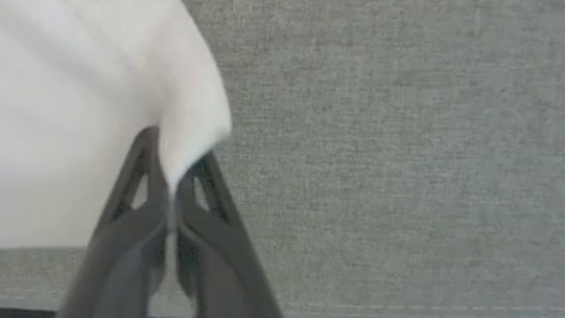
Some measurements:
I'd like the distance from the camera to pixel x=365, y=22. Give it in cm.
14.0
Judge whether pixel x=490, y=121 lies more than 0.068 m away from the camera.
Yes.
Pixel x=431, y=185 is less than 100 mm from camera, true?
No.
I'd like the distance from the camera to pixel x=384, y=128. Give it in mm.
150
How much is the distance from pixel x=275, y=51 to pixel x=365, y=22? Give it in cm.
2.4
